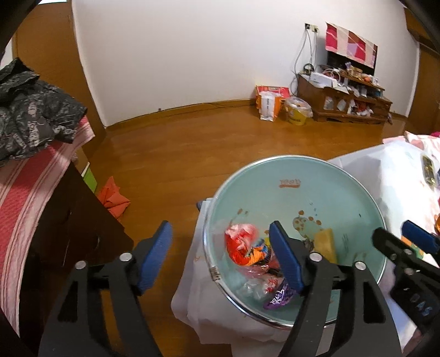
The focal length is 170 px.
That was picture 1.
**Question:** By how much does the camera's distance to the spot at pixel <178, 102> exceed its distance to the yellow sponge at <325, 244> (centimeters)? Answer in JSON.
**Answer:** {"result_cm": 151.1}

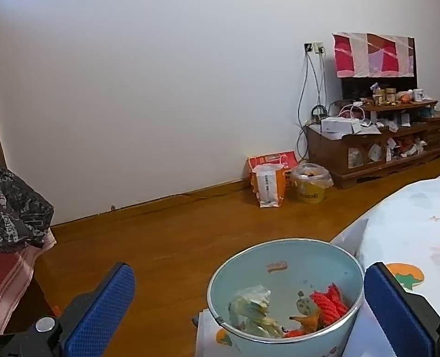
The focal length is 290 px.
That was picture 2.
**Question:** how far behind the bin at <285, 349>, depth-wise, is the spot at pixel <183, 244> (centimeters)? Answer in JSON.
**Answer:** {"result_cm": 138.1}

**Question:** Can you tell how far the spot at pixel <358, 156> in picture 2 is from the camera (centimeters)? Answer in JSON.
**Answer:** {"result_cm": 188.3}

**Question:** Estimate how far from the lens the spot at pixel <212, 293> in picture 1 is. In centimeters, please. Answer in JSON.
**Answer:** {"result_cm": 28.9}

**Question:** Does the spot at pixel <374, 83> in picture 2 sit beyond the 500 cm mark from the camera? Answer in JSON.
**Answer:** {"result": false}

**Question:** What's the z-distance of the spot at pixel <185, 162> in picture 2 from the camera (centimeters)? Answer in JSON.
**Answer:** {"result_cm": 212.7}

